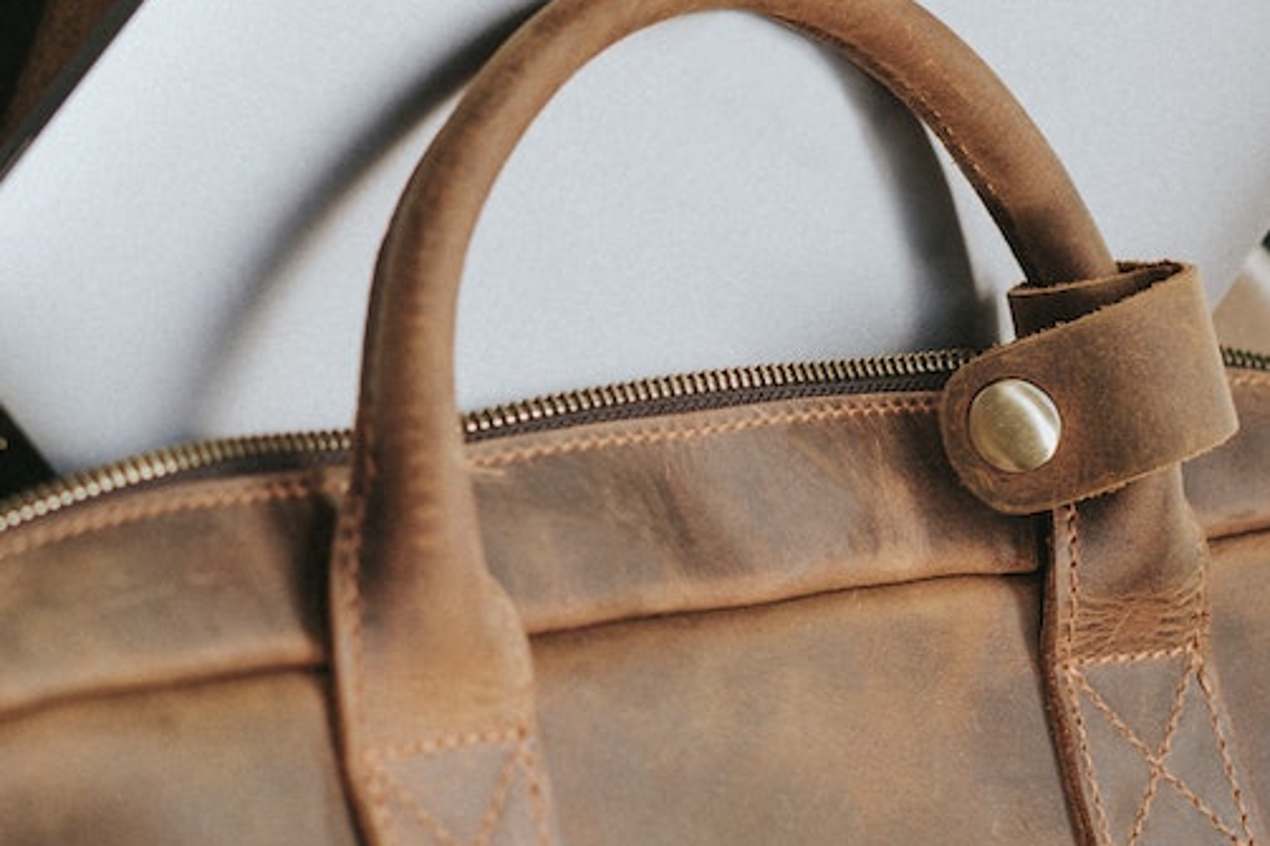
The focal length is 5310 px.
Can you tell how far the leather handle loop @ 473,637 is from the camera, in m?
0.798 m

